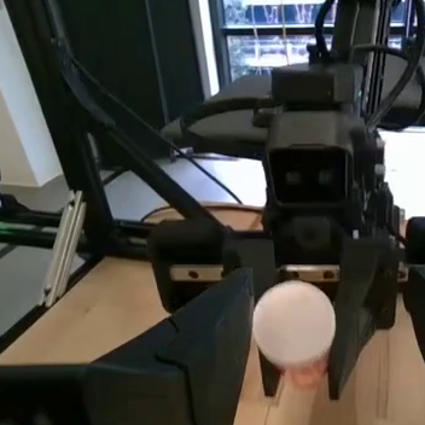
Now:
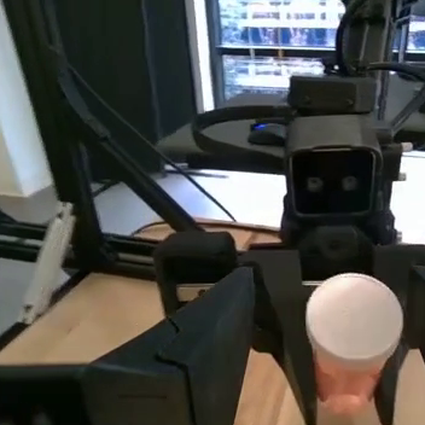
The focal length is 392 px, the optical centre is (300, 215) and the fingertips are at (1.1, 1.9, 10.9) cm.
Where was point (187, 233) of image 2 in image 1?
[190, 218]
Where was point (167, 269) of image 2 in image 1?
[161, 256]
